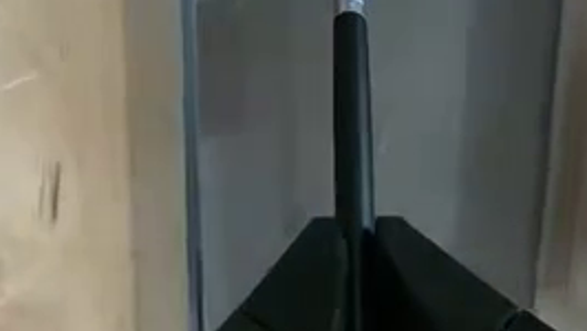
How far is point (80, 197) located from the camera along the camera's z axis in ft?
0.55

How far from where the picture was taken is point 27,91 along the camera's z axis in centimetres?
15.8

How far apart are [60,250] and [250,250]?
0.05 metres

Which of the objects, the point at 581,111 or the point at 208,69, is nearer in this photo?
the point at 208,69

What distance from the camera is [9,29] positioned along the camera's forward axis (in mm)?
154

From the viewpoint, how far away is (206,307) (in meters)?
0.19

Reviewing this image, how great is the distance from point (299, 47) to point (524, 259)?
103 mm

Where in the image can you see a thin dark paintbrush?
(351,95)

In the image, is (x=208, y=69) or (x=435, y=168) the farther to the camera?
(x=435, y=168)

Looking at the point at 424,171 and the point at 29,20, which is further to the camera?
the point at 424,171

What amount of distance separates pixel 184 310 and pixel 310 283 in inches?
4.35

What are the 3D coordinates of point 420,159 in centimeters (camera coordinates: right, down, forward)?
(3.5, -0.2, 20.1)

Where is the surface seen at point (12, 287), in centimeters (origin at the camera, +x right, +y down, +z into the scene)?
(-6.5, 2.8, 16.8)

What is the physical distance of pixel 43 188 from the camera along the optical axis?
16.5 cm

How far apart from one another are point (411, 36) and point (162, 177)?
0.07 m

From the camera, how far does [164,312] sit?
184 mm

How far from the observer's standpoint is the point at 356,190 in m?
0.10

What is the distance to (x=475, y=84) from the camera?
0.662ft
